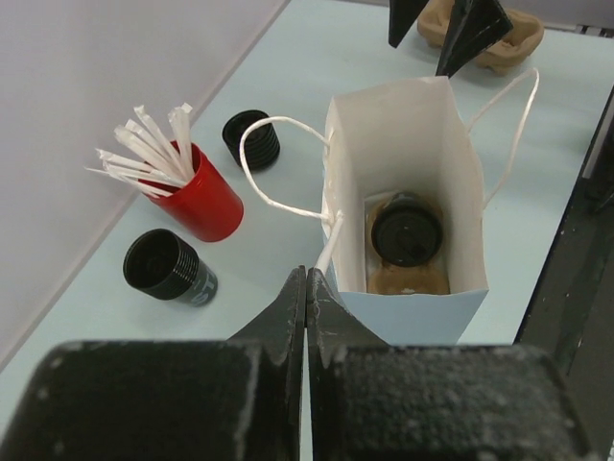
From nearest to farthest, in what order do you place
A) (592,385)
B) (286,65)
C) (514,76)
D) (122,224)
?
(592,385) → (514,76) → (122,224) → (286,65)

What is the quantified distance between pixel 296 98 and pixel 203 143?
8.34 inches

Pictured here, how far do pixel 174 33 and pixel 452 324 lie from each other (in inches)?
28.38

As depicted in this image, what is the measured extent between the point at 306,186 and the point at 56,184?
43.0cm

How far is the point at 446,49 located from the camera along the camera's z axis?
37.1 centimetres

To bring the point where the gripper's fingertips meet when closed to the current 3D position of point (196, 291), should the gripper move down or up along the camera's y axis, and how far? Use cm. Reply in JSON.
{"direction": "down", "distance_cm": 6.7}

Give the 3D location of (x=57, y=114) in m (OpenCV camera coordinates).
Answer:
(-0.408, -0.191, 0.597)

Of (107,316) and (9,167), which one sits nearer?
(9,167)

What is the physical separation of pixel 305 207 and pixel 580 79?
511mm

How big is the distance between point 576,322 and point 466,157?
29.8cm

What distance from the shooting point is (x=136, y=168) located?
557 mm

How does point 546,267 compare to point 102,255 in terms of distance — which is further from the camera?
point 102,255

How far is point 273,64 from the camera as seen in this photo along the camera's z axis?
32.43 inches

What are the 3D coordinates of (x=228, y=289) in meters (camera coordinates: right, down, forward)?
(-0.133, 0.091, 0.610)

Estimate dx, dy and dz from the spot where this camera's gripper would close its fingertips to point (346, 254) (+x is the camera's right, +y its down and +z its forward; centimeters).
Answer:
(4.0, 0.4, 24.6)

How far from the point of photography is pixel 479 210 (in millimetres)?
304

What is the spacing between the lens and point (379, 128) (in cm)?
42.4

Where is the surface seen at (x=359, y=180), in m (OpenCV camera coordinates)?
(0.067, -0.073, 0.515)

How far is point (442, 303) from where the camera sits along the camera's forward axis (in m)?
0.285

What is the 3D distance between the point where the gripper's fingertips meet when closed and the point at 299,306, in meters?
0.046

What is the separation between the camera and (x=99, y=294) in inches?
26.38

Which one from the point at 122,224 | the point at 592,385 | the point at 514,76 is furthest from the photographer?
the point at 122,224

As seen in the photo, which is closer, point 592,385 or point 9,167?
point 592,385

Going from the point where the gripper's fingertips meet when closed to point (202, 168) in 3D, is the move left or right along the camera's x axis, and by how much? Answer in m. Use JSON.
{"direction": "left", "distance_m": 0.154}

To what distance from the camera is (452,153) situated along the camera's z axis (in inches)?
15.53

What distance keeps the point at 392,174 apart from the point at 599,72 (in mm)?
430

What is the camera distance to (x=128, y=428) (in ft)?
0.098
